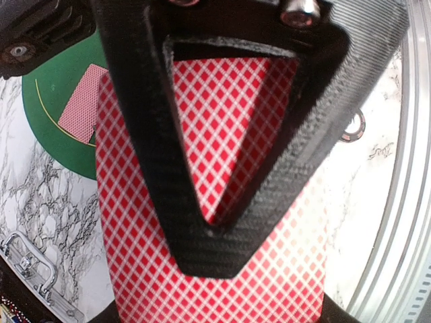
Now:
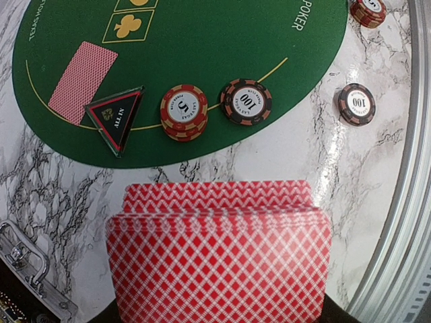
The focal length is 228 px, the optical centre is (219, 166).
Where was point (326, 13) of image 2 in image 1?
hidden
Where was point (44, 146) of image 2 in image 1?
[54, 162]
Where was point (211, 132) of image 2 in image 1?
hidden
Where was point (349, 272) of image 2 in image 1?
[344, 281]
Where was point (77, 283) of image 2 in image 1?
[84, 292]
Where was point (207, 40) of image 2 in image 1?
hidden
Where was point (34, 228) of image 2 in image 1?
[43, 239]
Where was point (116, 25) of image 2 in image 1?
hidden
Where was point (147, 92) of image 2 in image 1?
hidden
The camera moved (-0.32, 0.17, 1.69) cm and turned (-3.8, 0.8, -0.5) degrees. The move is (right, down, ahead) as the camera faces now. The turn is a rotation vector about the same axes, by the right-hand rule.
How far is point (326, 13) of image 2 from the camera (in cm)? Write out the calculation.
Same point in image 1: hidden, so can't triangulate
Depth by eye ≈ 18.9 cm
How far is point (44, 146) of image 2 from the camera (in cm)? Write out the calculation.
Same point in image 1: (54, 162)
Lens distortion: too large to triangulate
Depth by eye ≈ 21.1 cm
